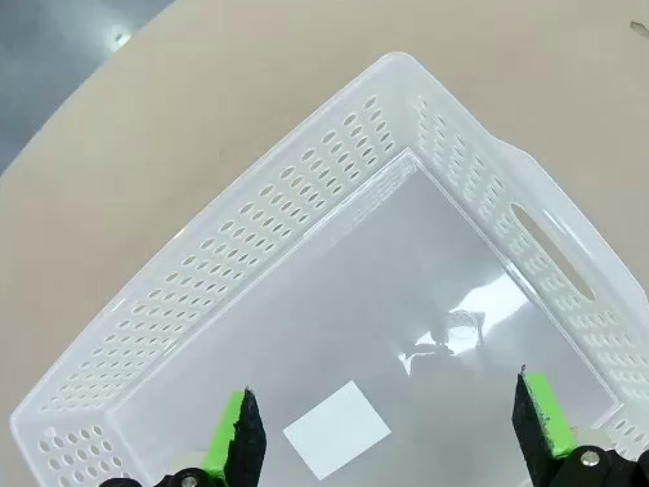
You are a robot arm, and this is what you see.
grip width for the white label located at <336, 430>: 1.4 inches
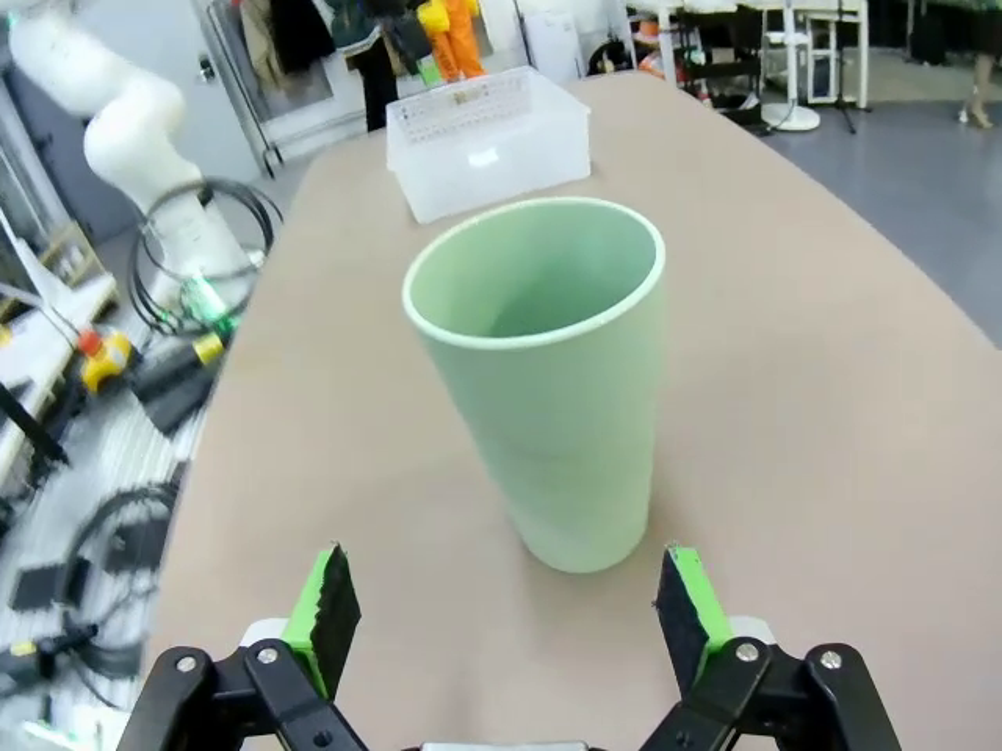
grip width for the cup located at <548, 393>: 2.9 inches
